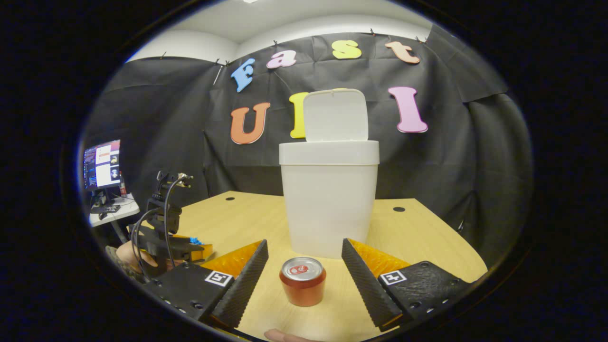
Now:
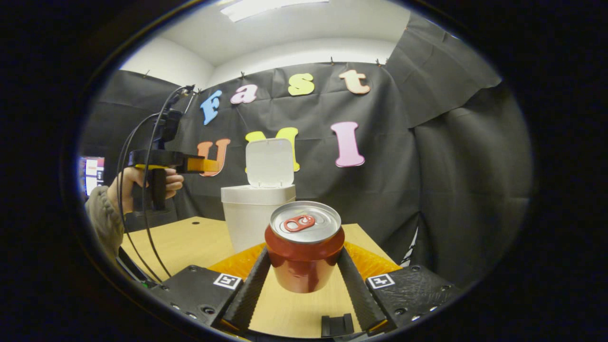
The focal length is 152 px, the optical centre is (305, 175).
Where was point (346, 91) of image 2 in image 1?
[397, 59]
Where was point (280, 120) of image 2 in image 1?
[328, 81]
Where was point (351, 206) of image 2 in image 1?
[412, 178]
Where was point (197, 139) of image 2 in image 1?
[230, 108]
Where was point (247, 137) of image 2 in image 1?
[291, 98]
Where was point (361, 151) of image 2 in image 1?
[423, 118]
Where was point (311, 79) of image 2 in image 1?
[356, 45]
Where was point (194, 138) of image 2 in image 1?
[226, 107]
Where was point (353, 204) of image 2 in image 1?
[413, 175]
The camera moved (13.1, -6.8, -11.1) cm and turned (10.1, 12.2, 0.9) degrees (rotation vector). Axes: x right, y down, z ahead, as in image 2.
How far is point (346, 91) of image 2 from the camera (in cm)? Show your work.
Match in image 1: (397, 59)
Lens distortion: too large to triangulate
Estimated depth ~ 84.7 cm
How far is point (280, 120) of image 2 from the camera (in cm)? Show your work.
Match in image 1: (328, 81)
Lens distortion: too large to triangulate
Estimated depth ~ 93.0 cm
